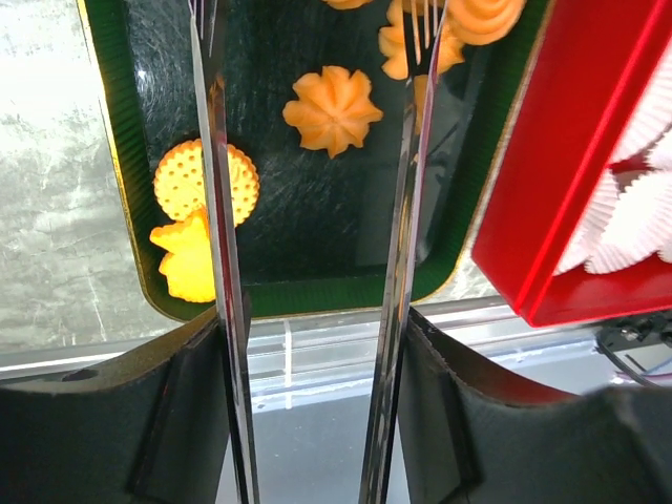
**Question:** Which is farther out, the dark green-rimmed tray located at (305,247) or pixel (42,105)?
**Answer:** Farther: the dark green-rimmed tray located at (305,247)

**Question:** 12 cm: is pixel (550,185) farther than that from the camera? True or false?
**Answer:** true

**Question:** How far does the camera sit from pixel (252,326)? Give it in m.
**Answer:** Maybe 0.279 m.

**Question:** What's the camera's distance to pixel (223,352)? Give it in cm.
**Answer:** It's roughly 11.5 cm from the lens.

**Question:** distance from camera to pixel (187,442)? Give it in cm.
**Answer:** The camera is 9.0 cm from pixel (187,442).

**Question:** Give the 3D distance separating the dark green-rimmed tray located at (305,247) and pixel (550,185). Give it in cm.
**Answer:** 13.6 cm or so.

